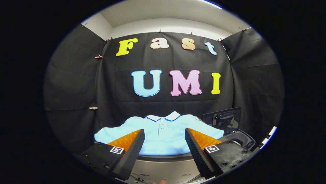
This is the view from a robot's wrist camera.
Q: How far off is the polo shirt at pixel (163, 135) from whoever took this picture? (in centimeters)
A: 22.8 cm.
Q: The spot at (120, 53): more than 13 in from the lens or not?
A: Yes.
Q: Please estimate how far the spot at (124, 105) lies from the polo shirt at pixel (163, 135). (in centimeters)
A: 71.7 cm.
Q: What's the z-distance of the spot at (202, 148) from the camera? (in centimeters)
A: 7.3 cm.
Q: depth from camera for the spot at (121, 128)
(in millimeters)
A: 243 mm.
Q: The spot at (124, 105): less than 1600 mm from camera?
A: Yes.
